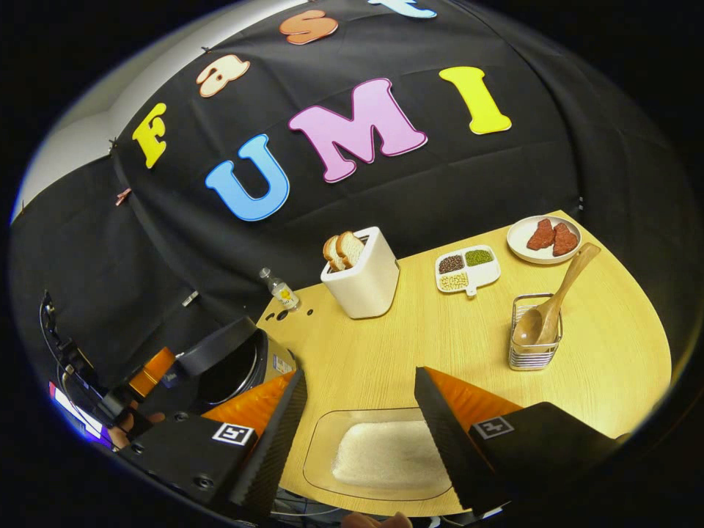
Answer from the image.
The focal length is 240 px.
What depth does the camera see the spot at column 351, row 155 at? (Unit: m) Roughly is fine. That's 0.67 metres.
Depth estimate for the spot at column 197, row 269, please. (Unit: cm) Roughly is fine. Approximately 89 centimetres.
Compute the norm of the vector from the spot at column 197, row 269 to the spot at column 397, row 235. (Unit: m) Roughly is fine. Looks like 0.86 metres.
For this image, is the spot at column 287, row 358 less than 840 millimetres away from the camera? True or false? True
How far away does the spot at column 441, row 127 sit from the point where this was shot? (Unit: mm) The camera is 573 millimetres from the spot at column 441, row 127.
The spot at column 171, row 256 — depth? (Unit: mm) Maybe 825 millimetres.
